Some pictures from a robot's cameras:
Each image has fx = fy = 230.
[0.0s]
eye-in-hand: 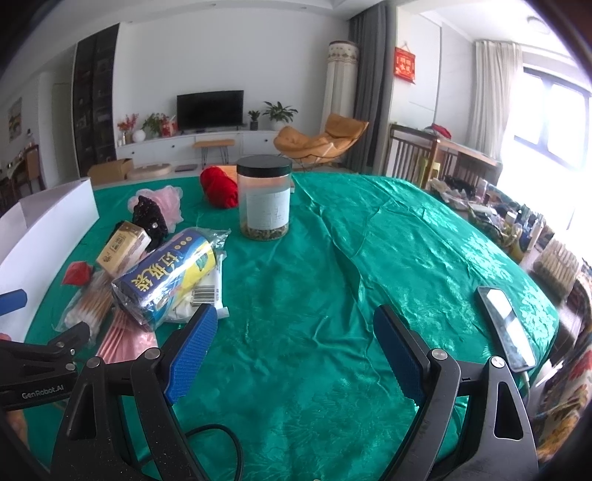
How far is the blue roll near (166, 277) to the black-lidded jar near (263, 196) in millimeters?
It's about 190 mm.
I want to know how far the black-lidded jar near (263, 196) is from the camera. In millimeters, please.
It's about 322 mm away.
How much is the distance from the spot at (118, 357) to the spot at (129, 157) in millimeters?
About 3174 mm, straight-line.
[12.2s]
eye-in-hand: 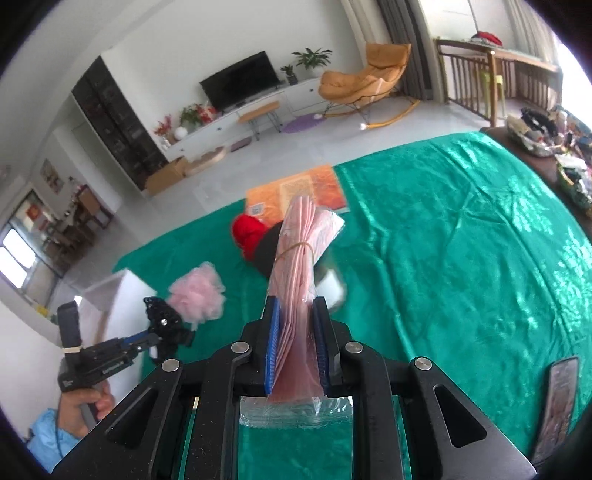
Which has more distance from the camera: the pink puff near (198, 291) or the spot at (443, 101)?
The spot at (443, 101) sits farther back.
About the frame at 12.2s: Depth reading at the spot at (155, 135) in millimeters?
Around 2419 mm.
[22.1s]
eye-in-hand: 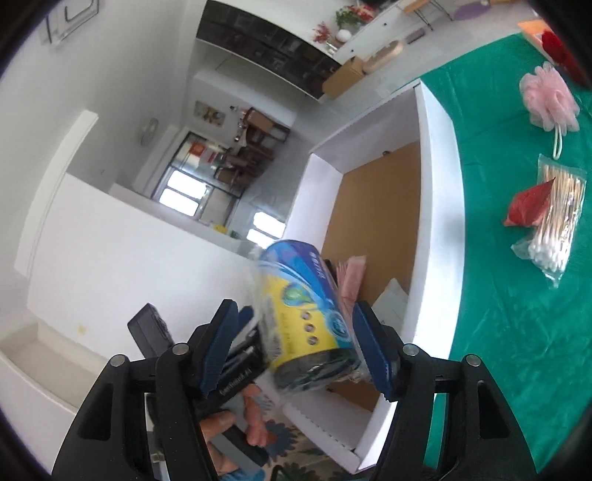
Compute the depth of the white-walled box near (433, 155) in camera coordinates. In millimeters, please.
Maybe 185 mm.
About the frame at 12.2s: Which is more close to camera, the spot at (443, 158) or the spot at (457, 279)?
The nearer one is the spot at (457, 279).
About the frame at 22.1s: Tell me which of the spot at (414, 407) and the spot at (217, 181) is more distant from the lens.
That would be the spot at (217, 181).
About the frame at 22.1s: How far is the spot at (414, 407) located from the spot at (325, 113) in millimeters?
I get 3174 mm.
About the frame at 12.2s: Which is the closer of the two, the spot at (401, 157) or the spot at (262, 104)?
That would be the spot at (401, 157).
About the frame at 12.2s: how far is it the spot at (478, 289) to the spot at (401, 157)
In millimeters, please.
It comes to 344 mm.
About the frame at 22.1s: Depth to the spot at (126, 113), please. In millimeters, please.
The depth is 2190 mm.
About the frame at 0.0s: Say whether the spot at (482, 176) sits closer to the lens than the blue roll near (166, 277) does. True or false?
False.
